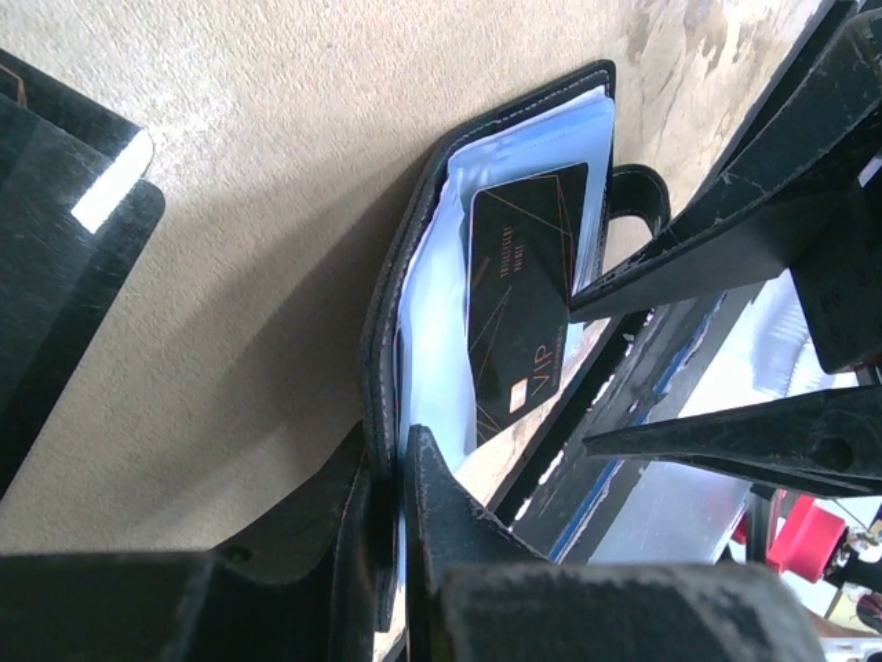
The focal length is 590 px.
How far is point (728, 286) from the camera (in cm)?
20.1
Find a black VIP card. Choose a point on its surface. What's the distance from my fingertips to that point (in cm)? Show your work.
Where the fingertips would meet: pixel (393, 433), depth ≈ 14.8 cm
Black VIP card: pixel (527, 213), depth ≈ 16.6 cm
Forward = object depth − fingertip depth = 16.6 − 14.8 = 1.8 cm
Right of the fingertips ≈ 3.7 cm
Down from the fingertips ≈ -5.9 cm
Distance = √(forward² + right² + down²) = √(1.8² + 3.7² + (-5.9)²) = 7.2 cm
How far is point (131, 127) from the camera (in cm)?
7.8
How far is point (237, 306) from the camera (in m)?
0.13
